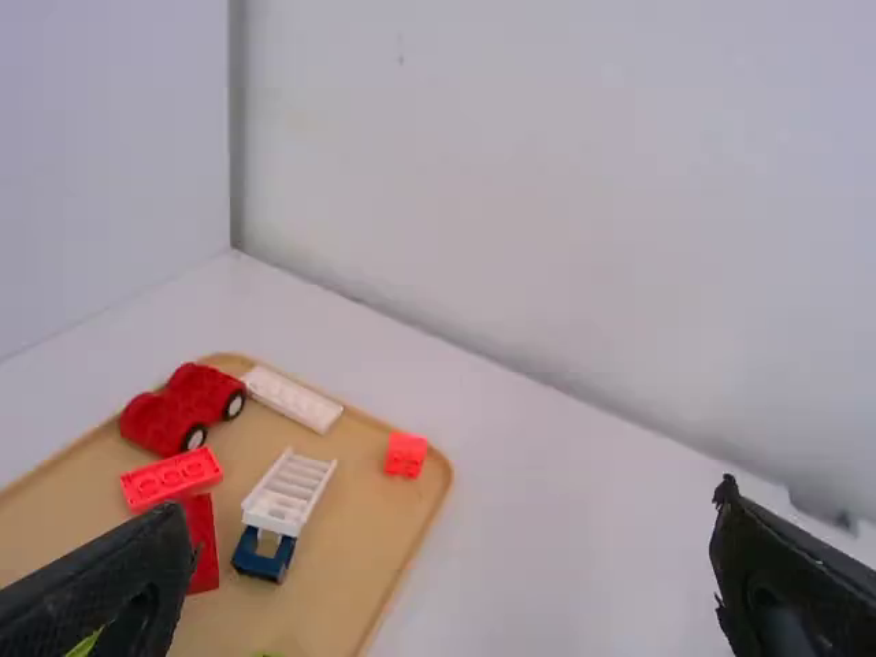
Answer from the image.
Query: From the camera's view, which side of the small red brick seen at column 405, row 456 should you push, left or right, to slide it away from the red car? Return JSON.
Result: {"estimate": "left"}
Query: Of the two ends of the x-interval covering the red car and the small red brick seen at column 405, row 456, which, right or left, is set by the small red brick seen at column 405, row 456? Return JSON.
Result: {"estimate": "right"}
